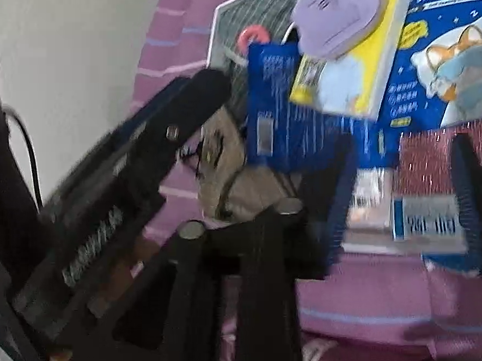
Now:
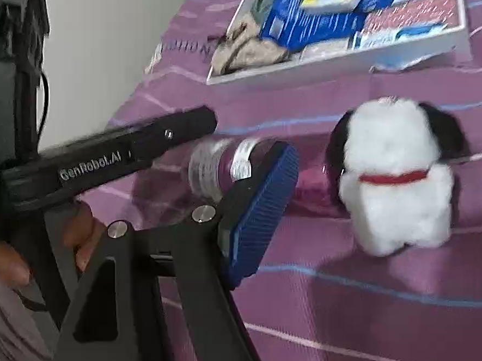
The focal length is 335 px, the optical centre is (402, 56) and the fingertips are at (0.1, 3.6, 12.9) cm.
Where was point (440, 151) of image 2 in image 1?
out of view
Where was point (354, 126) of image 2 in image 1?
out of view
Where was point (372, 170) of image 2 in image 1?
out of view
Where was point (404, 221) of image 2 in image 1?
out of view
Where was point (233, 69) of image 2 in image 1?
[231, 214]
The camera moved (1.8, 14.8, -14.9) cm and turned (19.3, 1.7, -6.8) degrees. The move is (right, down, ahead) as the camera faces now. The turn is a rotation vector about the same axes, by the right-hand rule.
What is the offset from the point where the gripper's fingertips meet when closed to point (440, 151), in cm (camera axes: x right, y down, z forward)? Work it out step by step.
Match in image 1: out of view, so can't triangulate
Depth by eye ≈ 16.3 cm
Right of the camera ≈ 1.9 cm
Down from the camera ≈ 4.8 cm
Offset = (right, down, depth) - fingertips = (1.9, 4.8, 16.3) - (0.1, 3.6, 12.9) = (1.8, 1.2, 3.4) cm
Between the fingers? no
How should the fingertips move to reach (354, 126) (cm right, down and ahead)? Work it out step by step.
Match in image 1: out of view, so can't triangulate
Depth by eye ≈ 16.9 cm
Right of the camera = (x - centre x) × depth / focal length = (354 - 402) × 16.9 / 335 = -2.4 cm
Down from the camera = (y - centre y) × depth / focal length = (126 - 56) × 16.9 / 335 = 3.5 cm
Offset = (right, down, depth) - fingertips = (-2.4, 3.5, 16.9) - (0.1, 3.6, 12.9) = (-2.5, -0.1, 4.0) cm
Between the fingers? no
